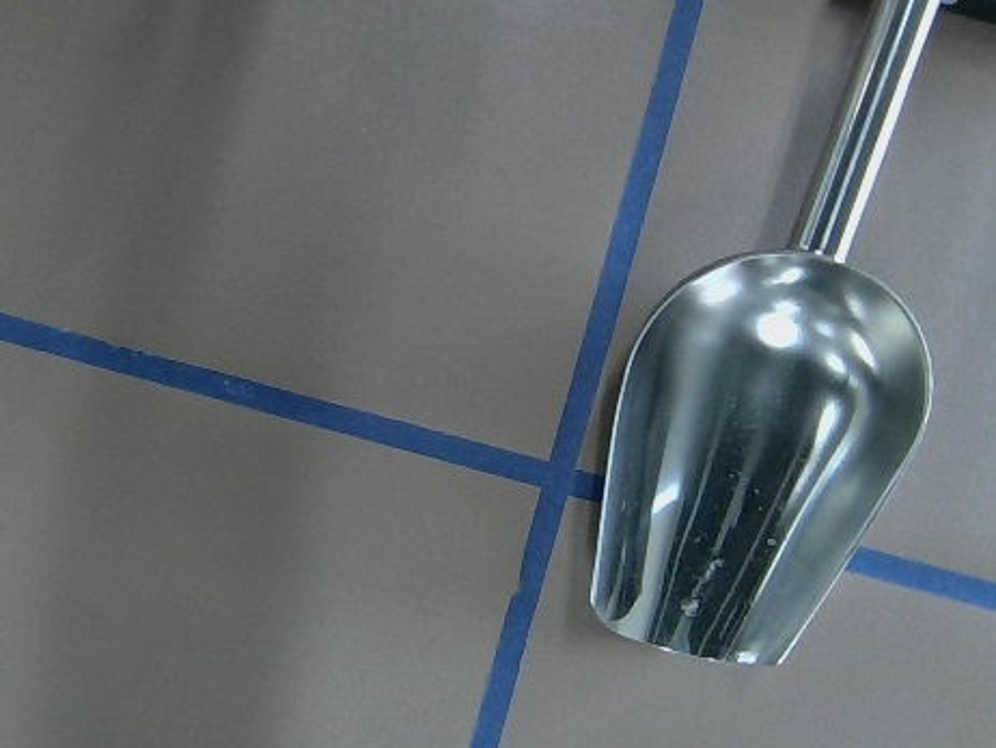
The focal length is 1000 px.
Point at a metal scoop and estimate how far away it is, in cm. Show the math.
Pixel: (772, 406)
Edges: (714, 266), (930, 384)
Size in the image = sqrt((930 - 714)**2 + (384 - 266)**2) = 246 px
Physical size ~ 7.9 cm
Distance = focal length * physical size / size in the image = 1000 * 7.9 / 246 = 32.1 cm
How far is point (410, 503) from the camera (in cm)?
36.4
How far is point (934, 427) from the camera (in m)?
0.36
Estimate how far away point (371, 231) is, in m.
0.36
